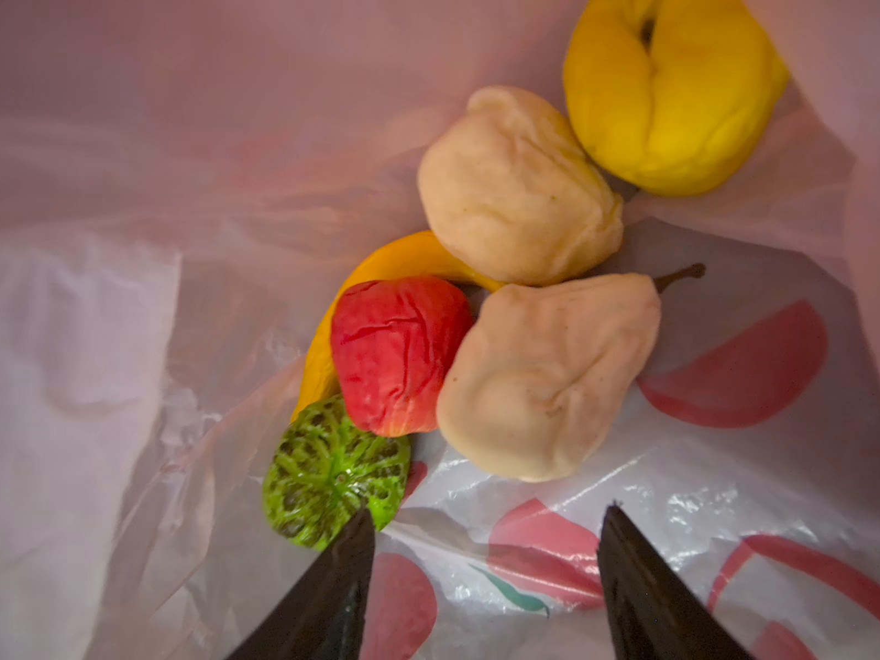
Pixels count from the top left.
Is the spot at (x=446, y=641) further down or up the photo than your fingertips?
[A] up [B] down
B

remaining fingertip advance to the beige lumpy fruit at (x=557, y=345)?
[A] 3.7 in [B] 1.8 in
B

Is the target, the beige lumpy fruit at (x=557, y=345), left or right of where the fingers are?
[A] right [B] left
A

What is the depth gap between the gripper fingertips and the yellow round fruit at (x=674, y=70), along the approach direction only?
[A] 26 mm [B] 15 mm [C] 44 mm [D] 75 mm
D

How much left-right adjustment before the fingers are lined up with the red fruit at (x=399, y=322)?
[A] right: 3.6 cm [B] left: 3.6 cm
B

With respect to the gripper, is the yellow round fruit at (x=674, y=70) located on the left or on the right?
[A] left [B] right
B

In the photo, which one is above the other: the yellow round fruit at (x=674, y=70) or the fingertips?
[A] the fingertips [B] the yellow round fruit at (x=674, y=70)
B

